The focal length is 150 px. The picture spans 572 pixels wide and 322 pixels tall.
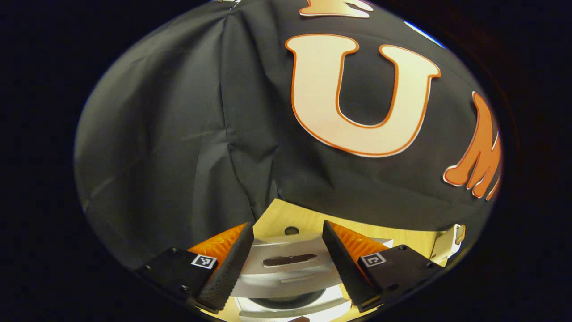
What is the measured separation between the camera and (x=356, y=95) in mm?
187

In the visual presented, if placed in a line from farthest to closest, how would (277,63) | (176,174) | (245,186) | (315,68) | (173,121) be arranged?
(245,186) → (176,174) → (173,121) → (277,63) → (315,68)

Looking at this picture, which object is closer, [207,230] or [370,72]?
[370,72]

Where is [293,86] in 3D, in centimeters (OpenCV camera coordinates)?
(1.7, -16.4, 23.4)

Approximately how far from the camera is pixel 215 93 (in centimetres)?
33.8

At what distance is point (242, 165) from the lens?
1.476 feet

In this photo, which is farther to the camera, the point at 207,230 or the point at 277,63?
the point at 207,230

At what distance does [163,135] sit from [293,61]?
14.91 inches

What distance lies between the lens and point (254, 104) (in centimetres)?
34.9

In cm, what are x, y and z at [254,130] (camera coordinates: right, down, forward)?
(-8.4, -10.3, 38.0)

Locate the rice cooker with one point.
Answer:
(292, 306)

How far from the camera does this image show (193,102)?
1.025 feet

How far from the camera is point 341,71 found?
0.569 ft

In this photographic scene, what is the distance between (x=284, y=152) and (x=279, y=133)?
5.7 centimetres

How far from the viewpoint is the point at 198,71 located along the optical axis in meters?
0.28

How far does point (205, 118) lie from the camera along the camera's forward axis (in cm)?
35.6

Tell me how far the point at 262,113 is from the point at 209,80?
0.700 ft

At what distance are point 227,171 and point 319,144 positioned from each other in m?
0.32
